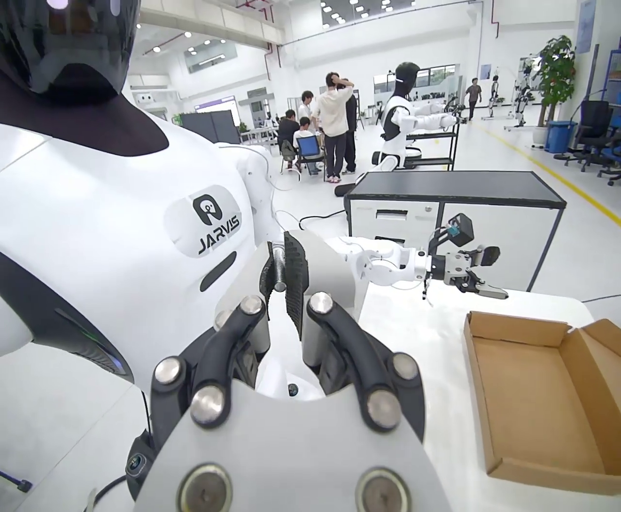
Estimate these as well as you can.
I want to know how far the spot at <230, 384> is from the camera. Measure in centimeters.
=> 6.3 cm.
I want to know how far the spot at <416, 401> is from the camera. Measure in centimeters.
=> 6.2 cm.
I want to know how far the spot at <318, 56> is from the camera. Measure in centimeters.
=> 570.9 cm.
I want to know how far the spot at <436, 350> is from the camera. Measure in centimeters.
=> 53.8 cm.
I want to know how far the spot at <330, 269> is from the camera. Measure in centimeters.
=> 10.0 cm.
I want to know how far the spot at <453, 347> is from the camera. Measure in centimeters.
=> 53.7 cm.
